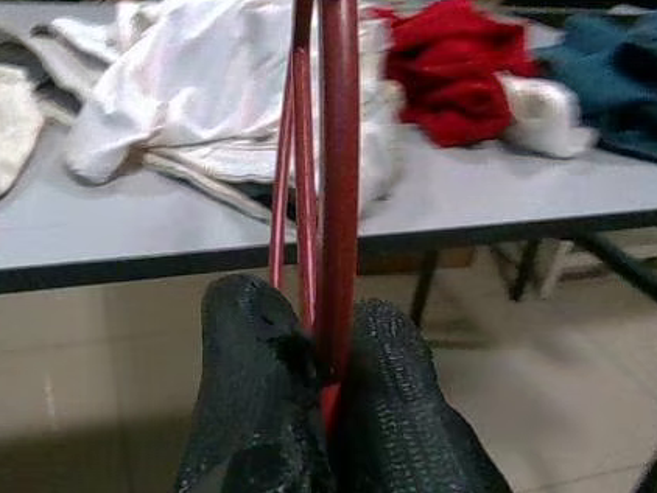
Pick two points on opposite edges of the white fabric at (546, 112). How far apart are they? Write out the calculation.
Real size ~ 5.8 cm
Endpoints: (541, 153), (550, 81)
Size in the image = sqrt((550 - 541)**2 + (153 - 81)**2) = 73 px
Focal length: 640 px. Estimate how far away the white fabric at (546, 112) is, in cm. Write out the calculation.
Depth = focal length * real size / size in the image = 640 * 5.8 / 73 = 50.8 cm
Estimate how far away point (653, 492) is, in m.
0.816
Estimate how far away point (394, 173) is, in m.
0.415
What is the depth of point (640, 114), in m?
0.542
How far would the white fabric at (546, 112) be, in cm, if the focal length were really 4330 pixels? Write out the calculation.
Depth = focal length * real size / size in the image = 4330 * 5.8 / 73 = 344.0 cm
